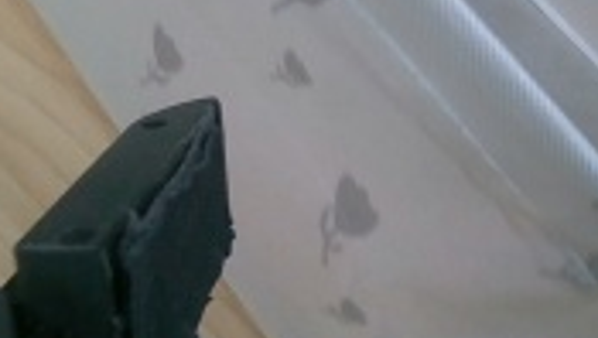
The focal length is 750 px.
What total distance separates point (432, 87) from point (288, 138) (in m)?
0.068

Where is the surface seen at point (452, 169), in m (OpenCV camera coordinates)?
(0.037, 0.000, 0.177)

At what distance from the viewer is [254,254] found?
0.283 meters

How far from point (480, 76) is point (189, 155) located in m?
0.089

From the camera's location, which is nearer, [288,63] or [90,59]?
[288,63]

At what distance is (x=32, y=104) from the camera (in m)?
0.339

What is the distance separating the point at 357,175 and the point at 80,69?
180 millimetres

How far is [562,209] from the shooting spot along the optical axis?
0.157 metres

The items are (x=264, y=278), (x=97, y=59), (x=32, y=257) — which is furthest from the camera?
(x=97, y=59)

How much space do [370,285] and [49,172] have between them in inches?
6.34

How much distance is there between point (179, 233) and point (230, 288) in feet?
0.793

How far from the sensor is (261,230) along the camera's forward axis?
0.269m

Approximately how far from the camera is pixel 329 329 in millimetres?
264

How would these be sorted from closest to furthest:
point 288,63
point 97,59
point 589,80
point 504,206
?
point 504,206
point 288,63
point 97,59
point 589,80

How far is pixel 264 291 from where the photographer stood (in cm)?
29.0

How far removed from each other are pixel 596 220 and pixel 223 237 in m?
0.088

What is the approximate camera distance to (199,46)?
24.6 centimetres

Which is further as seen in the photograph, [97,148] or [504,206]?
[97,148]

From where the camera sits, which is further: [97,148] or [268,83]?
[97,148]

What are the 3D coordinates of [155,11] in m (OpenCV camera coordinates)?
(-0.048, -0.054, 0.260)

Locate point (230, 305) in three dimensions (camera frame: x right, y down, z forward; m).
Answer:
(-0.026, 0.055, 0.321)

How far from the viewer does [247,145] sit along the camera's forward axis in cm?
25.1

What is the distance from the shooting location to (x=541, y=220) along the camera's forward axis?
0.534 feet
